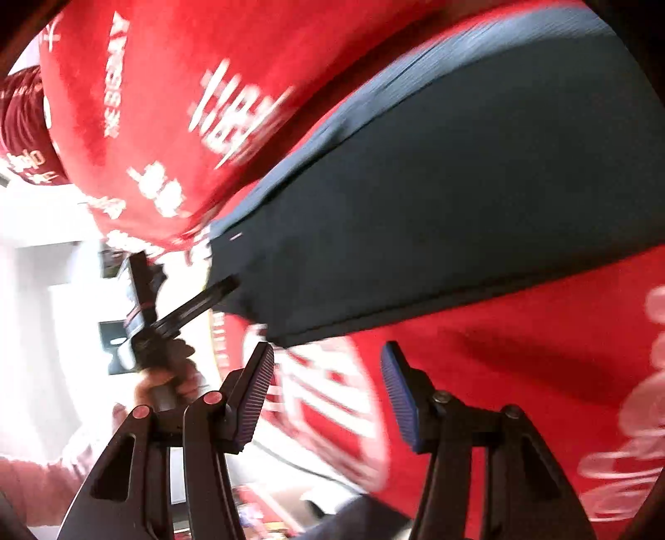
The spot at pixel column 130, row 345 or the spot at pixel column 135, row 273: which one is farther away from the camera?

The spot at pixel column 135, row 273

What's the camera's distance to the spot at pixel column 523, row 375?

0.105 meters

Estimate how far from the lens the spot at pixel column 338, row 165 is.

0.208 meters

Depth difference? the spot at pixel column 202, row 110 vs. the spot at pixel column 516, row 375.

0.140 meters

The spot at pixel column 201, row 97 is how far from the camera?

0.225 meters

